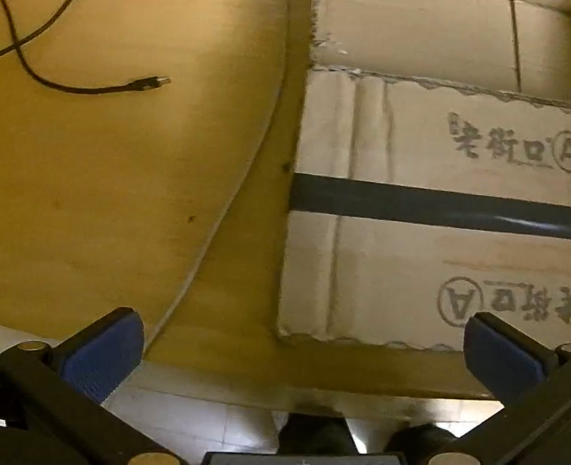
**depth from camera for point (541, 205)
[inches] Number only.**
9.0

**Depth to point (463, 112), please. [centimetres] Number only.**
23.5

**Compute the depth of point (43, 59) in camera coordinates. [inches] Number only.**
13.0

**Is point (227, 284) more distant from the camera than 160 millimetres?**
Yes.

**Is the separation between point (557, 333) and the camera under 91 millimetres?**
No.

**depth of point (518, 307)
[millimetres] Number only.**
219

